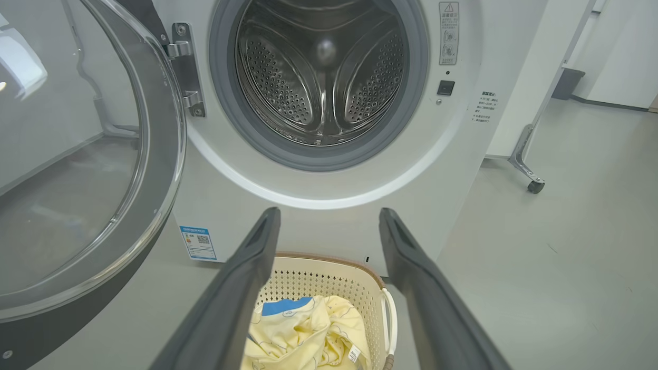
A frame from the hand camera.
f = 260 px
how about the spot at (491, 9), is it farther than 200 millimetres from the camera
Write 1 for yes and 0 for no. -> 1
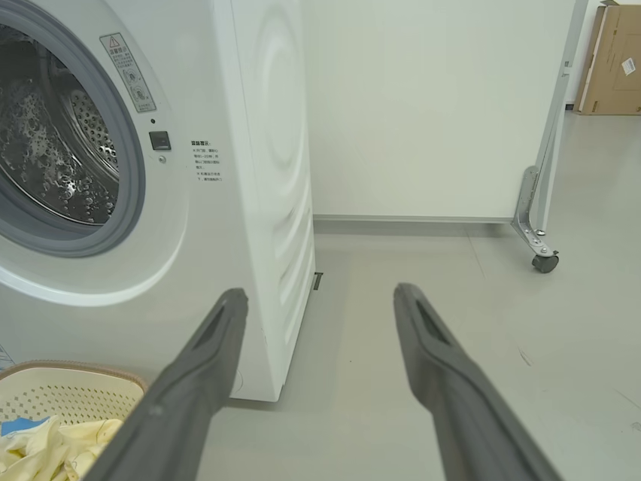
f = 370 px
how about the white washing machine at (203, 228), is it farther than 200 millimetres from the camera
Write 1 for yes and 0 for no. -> 1
